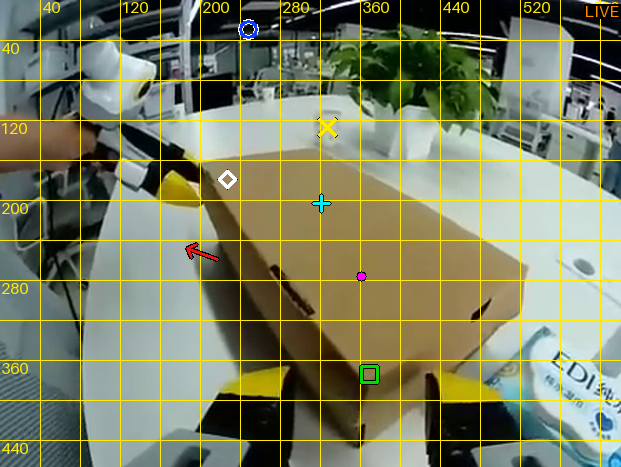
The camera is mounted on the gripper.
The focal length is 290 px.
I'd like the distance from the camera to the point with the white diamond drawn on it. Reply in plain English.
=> 10.1 inches.
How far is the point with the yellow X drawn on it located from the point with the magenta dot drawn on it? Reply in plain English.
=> Close to 23.9 inches.
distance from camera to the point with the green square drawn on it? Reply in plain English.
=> That's 3.8 inches.
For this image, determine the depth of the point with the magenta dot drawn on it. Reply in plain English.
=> About 5.6 inches from the camera.
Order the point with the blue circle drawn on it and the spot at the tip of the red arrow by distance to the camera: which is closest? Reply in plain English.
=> It's the spot at the tip of the red arrow.
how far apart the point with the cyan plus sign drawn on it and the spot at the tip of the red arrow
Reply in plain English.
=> ~8.8 inches
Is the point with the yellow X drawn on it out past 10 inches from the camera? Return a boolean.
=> true
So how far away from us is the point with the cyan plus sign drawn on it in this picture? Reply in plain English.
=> It's about 8.4 inches away.
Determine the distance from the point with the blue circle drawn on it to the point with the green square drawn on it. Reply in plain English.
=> 286.6 inches
